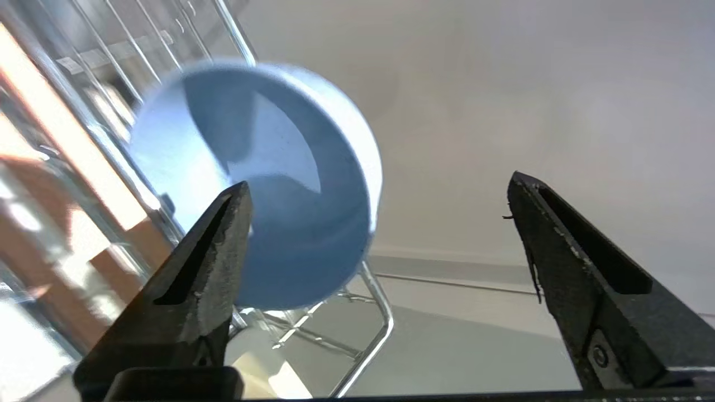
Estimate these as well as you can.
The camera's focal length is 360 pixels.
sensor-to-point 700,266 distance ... 21.1 cm
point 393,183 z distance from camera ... 31.4 cm
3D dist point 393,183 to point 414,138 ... 5.5 cm
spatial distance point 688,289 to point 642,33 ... 16.7 cm
